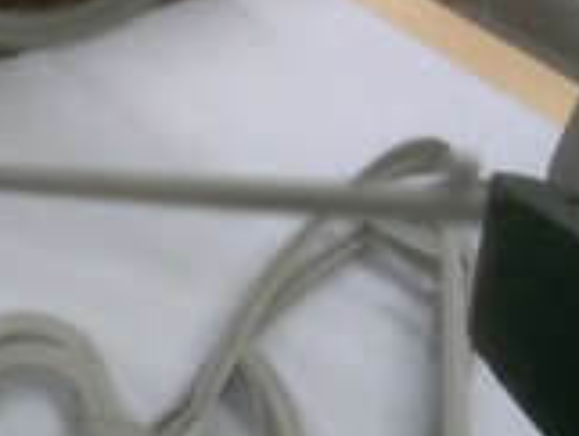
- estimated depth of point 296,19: 21.4in
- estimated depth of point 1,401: 11.6in
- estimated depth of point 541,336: 3.7in
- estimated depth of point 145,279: 14.0in
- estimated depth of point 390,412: 13.4in
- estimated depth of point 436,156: 16.6in
